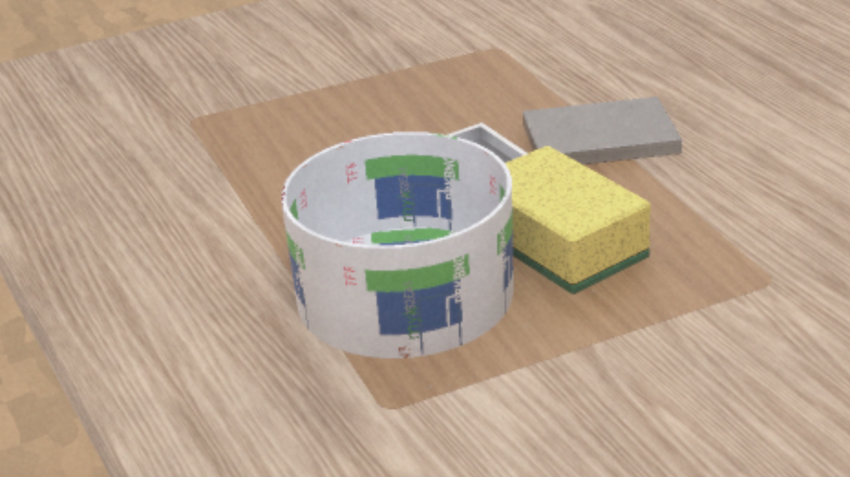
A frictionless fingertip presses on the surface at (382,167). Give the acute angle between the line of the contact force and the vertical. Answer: 89°
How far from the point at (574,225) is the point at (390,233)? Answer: 12.2 centimeters
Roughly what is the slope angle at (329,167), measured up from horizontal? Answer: 89°
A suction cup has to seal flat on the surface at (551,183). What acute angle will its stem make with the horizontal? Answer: 90°
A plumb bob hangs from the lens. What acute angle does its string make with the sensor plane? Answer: 32°
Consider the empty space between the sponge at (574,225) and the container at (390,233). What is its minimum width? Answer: 0.7 centimeters
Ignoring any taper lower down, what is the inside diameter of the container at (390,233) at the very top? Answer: 12.0 centimeters
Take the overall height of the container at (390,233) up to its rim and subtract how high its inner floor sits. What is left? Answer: 6.3 centimeters
